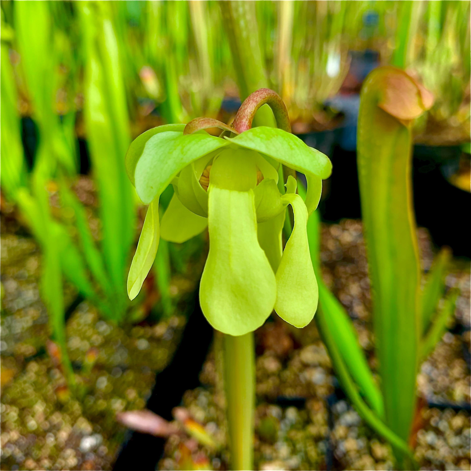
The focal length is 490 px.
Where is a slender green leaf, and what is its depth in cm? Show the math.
Location: (391, 233)
Edges: (385, 67), (399, 457)
Span in the image = sqrt((399 - 385)**2 + (457 - 67)**2) = 390 px
Actual span ~ 13.9 cm
Distance = focal length * actual span / span in the image = 490 * 13.9 / 390 = 17.5 cm
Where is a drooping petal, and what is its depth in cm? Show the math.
Location: (235, 266)
Edges: (229, 190), (240, 334)
Span in the image = sqrt((240 - 229)**2 + (334 - 190)**2) = 144 px
Actual span ~ 3.3 cm
Distance = focal length * actual span / span in the image = 490 * 3.3 / 144 = 11.2 cm
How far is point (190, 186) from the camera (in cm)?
12.1
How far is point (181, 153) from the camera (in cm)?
11.0
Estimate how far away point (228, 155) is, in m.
0.12
